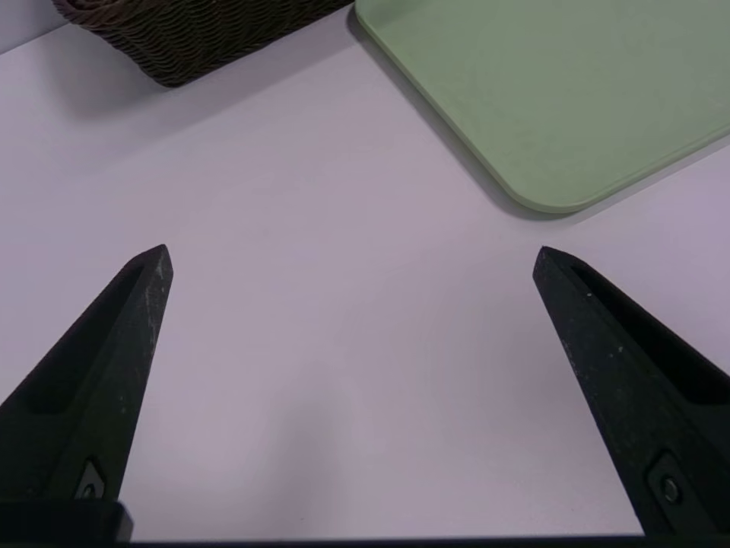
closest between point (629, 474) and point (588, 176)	Point (629, 474).
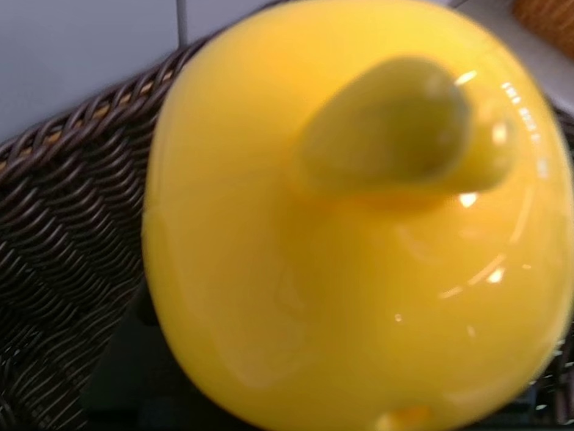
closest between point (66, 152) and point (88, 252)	Point (66, 152).
